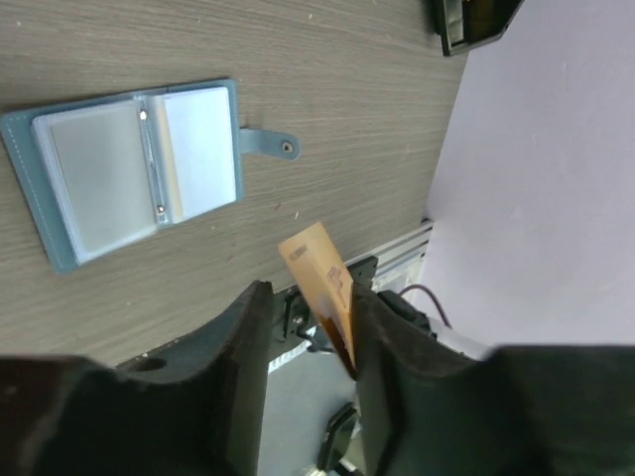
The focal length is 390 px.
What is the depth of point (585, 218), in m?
0.590
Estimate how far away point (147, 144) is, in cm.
26.2
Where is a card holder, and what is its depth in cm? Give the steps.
Location: (115, 169)
Edge pixels: (27, 197), (237, 109)
Apparent size = sqrt((237 - 27)**2 + (197 - 109)**2) = 228 px
True size ~ 15.7 cm
Depth = focal length * true size / apparent size = 390 * 15.7 / 228 = 26.9 cm
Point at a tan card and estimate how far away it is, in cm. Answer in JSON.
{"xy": [318, 283], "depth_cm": 13.6}
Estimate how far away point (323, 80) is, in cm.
38.0
